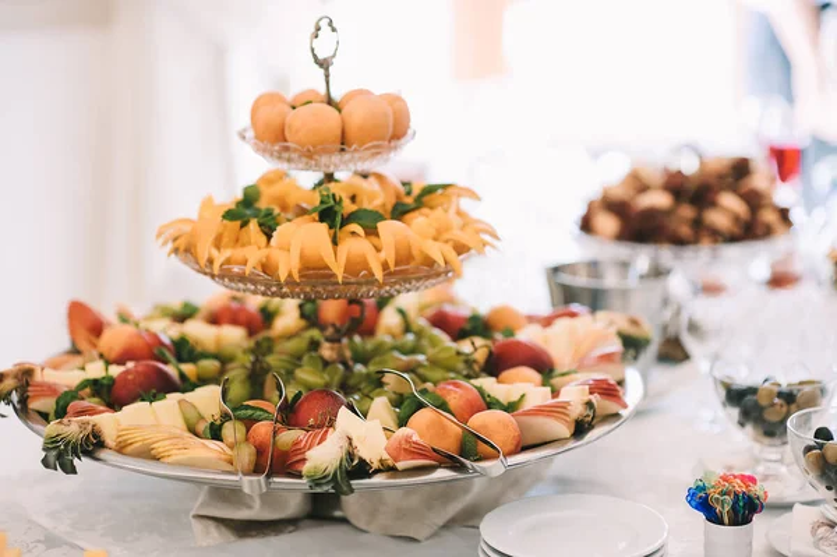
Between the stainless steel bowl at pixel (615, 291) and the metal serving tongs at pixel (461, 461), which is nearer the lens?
I'd say the metal serving tongs.

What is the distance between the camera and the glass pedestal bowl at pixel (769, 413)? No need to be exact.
The depth is 1.6 m.

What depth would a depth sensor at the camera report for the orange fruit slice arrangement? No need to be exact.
The depth is 1.6 m.

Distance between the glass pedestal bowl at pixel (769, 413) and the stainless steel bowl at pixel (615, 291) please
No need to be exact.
That's roughly 0.4 m.

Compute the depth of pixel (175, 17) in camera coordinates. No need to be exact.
About 2.8 m from the camera.

